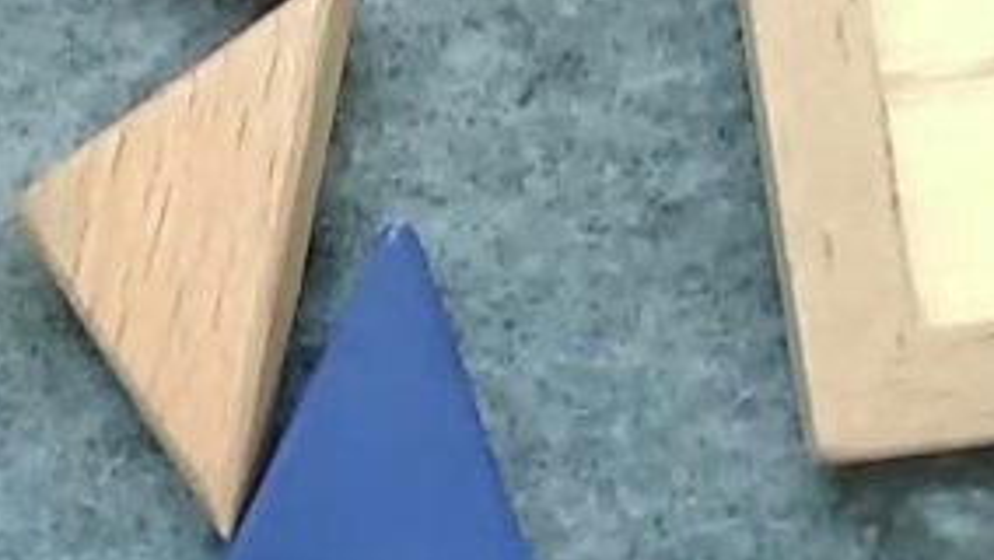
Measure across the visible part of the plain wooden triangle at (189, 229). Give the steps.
Actual span: about 2.4 cm
Endpoints: (26, 193), (306, 255)
Span in pixels = sqrt((306 - 26)^2 + (255 - 193)^2) = 287 px
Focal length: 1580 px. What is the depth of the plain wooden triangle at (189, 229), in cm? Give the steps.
Distance from the camera = focal length * actual span / span in pixels = 1580 * 2.4 / 287 = 13.2 cm
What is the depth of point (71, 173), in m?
0.133
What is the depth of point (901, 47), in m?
0.131
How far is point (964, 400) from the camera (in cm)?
12.3
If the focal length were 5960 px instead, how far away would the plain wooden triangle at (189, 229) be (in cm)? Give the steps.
Distance from the camera = focal length * actual span / span in pixels = 5960 * 2.4 / 287 = 49.8 cm
